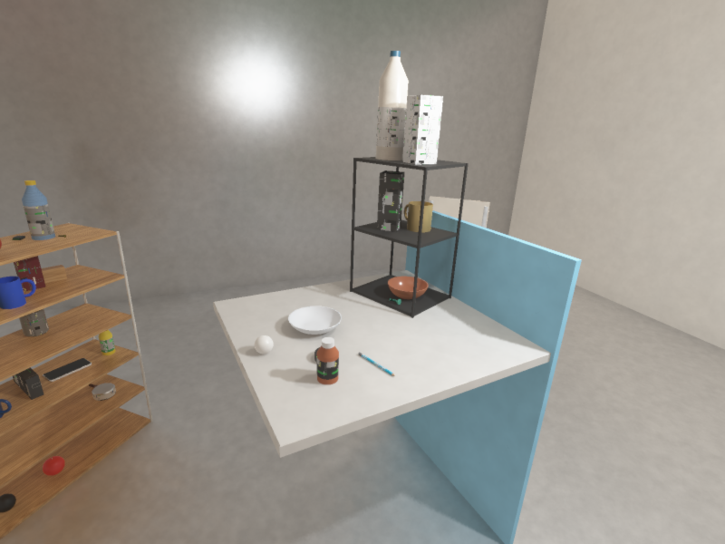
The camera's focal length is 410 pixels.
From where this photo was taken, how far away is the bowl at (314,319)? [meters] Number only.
1.26
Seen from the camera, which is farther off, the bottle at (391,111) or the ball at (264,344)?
bottle
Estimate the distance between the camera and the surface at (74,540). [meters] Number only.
1.37
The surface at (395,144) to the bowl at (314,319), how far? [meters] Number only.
0.60
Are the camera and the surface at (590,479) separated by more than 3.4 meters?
no
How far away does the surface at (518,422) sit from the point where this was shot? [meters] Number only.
1.28
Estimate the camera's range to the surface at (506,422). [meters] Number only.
1.33
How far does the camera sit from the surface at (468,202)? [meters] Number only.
2.85
